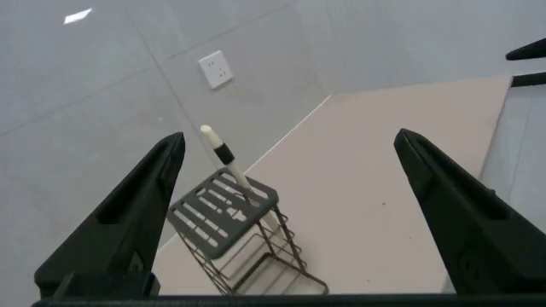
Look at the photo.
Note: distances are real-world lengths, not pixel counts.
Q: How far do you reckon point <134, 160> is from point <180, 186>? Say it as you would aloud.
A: Thirteen centimetres.
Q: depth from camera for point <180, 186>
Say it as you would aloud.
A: Seventy-three centimetres.
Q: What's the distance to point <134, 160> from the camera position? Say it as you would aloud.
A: Sixty-four centimetres.
